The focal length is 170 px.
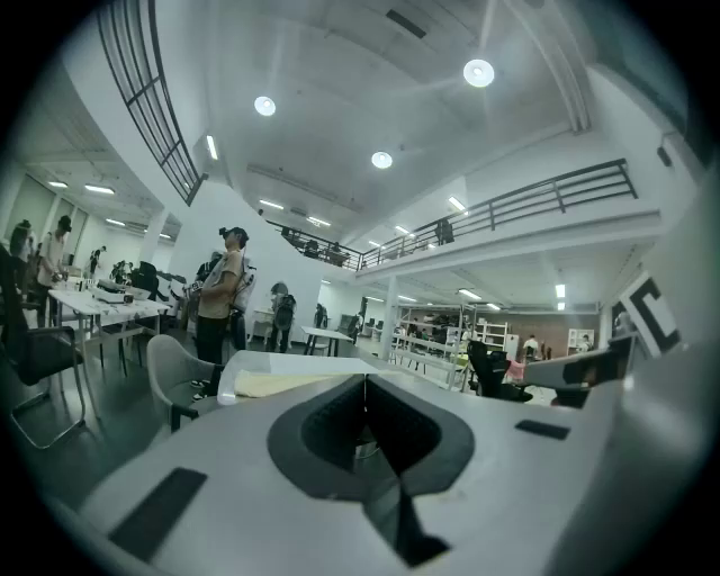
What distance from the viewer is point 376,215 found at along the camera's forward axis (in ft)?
22.26

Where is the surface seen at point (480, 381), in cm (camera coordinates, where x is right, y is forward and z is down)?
(130.7, 153.3, 103.8)

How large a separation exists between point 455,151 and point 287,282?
215.76 inches

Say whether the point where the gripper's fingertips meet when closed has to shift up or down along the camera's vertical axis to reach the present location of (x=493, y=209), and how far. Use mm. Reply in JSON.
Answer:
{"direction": "up", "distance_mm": 1596}

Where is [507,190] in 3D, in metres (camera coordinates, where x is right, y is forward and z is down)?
(2.865, 2.481, -1.957)

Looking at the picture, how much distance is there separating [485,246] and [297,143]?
6.17 m

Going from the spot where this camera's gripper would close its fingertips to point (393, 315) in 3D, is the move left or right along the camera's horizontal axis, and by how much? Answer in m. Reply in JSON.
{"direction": "right", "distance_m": 0.792}

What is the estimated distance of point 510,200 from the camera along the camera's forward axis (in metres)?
2.40

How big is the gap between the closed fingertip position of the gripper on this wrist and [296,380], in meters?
0.78

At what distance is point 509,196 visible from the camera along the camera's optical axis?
233.7cm

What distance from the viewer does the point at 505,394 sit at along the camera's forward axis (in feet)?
4.59

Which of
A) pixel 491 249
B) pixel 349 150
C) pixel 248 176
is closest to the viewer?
pixel 491 249

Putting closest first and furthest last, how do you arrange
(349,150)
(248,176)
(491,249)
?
1. (491,249)
2. (349,150)
3. (248,176)

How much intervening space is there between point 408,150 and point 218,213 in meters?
5.21

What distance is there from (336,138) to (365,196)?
8.238ft

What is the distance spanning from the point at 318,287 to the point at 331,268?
5.720ft

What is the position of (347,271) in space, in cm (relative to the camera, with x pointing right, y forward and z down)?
(-64.5, 661.5, -68.1)

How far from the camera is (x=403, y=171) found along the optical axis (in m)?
4.53

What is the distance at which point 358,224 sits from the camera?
8.24 meters

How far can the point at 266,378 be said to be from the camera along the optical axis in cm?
64.8

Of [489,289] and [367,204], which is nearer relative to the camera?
[489,289]

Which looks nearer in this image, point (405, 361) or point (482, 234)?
point (482, 234)

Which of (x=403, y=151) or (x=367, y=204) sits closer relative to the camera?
(x=403, y=151)

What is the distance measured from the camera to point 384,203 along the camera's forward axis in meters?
6.32

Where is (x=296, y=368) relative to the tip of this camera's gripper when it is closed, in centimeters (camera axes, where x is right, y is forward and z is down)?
(-39.8, 78.9, 41.0)

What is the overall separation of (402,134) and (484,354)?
507.3cm

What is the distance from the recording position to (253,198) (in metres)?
7.21
